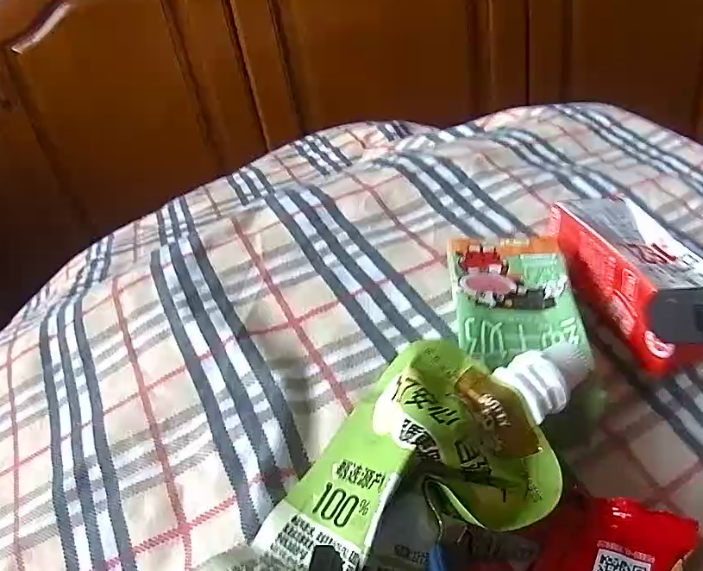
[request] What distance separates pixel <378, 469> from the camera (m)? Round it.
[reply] 0.12 meters
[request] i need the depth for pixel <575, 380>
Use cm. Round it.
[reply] 15 centimeters
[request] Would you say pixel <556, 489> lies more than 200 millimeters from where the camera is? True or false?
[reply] False
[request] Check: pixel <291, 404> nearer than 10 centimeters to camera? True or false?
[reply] False
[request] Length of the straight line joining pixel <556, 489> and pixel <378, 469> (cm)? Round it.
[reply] 5 centimeters
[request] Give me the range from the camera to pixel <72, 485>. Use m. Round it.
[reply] 0.19 meters
